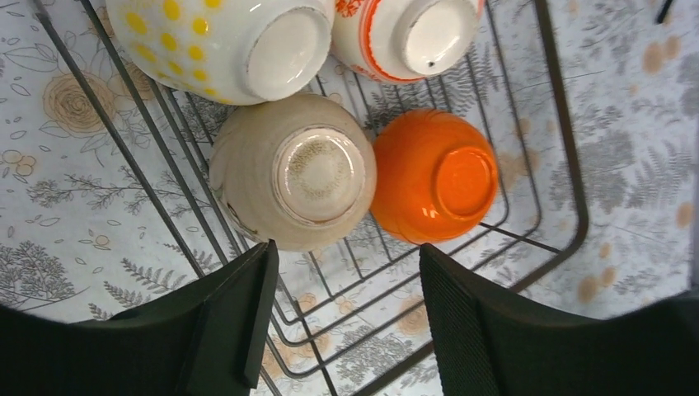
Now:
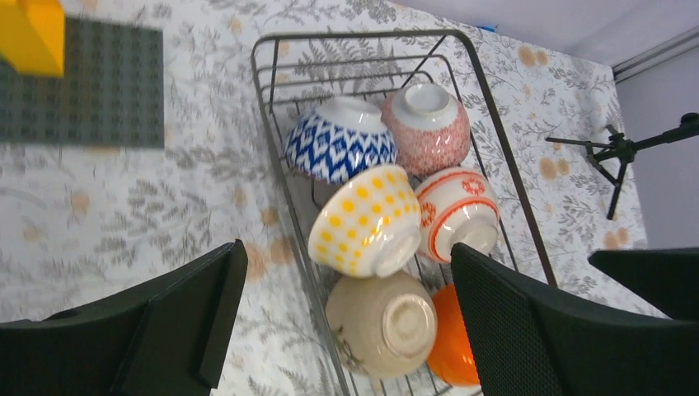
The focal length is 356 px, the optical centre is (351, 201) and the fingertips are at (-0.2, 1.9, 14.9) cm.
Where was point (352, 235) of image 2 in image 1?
[172, 14]
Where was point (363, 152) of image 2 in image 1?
out of view
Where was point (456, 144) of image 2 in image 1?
out of view
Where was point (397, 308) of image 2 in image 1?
[300, 152]
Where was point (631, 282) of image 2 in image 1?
out of view
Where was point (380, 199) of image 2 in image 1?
out of view
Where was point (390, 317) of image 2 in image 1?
[287, 166]
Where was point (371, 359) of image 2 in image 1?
[266, 228]
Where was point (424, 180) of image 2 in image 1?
out of view
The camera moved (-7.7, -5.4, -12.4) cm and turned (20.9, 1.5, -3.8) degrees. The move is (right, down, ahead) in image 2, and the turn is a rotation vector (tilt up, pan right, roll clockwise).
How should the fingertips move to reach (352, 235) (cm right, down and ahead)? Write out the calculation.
In image 1: (172, 14)
Lens distortion: small
Without the rotation = (172, 14) rotated by (-20.9, -1.5, 3.8) degrees = (189, 147)
Disparity in x = 189 − 352 = -163 px
Pixels from centre = 189 − 351 = -162 px
Depth = (focal length × move right − pixels from centre × move ahead) ÷ disparity = (356 × (-7.7) − (-162) × (-12.4)) ÷ (-163) = (-2741.2 − 2008.8) ÷ (-163) = -4750 ÷ (-163) = 29.1 cm
Right of the camera = (x − centre x) × depth ÷ focal length = (352 − 351) × 29.1 ÷ 356 = 0.1 cm
Down from the camera = (y − centre y) × depth ÷ focal length = (235 − 201) × 29.1 ÷ 356 = 2.8 cm
Offset = (right, down, depth) − fingertips = (0.1, 2.8, 29.1) − (-0.2, 1.9, 14.9) = (0.3, 0.9, 14.2) cm
Would closing now pinch that exact spot? no
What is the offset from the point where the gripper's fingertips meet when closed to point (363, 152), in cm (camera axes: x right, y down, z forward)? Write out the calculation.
In image 1: out of view, so can't triangulate
Depth ≈ 30.1 cm
Right of the camera = (x − centre x) × depth ÷ focal length = (363 − 351) × 30.1 ÷ 356 = 1.0 cm
Down from the camera = (y − centre y) × depth ÷ focal length = (152 − 201) × 30.1 ÷ 356 = -4.1 cm
Offset = (right, down, depth) − fingertips = (1.0, -4.1, 30.1) − (-0.2, 1.9, 14.9) = (1.2, -6.0, 15.2) cm
Would closing now pinch that exact spot? no
